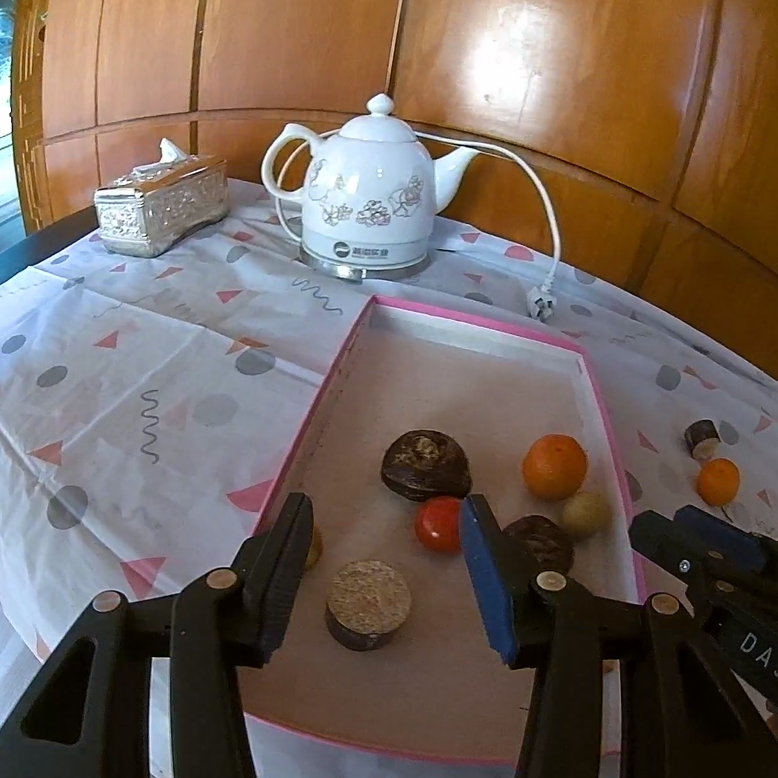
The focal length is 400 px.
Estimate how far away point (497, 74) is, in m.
0.36
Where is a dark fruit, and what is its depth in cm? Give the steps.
Location: (425, 464)
Edge pixels: (381, 469), (467, 461)
Apparent size = √((467 - 381)² + (469 - 461)²) = 86 px
True size ≈ 4.6 cm
Depth = focal length · true size / apparent size = 400 · 4.6 / 86 = 21.4 cm
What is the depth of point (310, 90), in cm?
44.9
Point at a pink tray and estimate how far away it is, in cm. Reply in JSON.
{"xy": [493, 385], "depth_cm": 29.5}
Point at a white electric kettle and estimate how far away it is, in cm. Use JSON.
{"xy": [371, 194], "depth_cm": 34.8}
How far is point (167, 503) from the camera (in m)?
0.19
